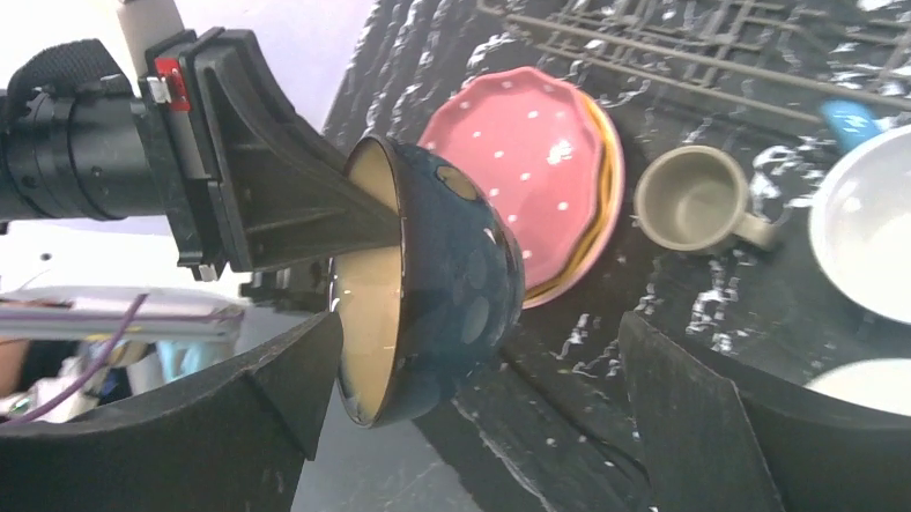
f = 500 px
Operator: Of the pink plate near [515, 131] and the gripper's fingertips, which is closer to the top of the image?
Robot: the pink plate near [515, 131]
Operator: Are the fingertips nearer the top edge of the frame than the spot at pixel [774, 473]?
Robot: yes
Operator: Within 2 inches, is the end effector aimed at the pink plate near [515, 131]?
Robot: no
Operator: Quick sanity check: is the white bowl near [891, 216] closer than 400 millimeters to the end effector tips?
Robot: yes
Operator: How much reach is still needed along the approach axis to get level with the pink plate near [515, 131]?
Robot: 264 millimeters
